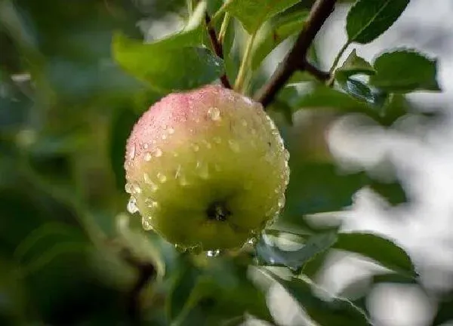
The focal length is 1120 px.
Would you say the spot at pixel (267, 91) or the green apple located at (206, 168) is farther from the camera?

The more distant is the spot at pixel (267, 91).

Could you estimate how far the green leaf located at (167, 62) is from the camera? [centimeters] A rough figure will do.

Maybe 46cm.

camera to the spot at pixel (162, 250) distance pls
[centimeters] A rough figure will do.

Approximately 58cm.

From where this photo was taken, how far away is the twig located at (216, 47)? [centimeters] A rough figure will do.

49cm.

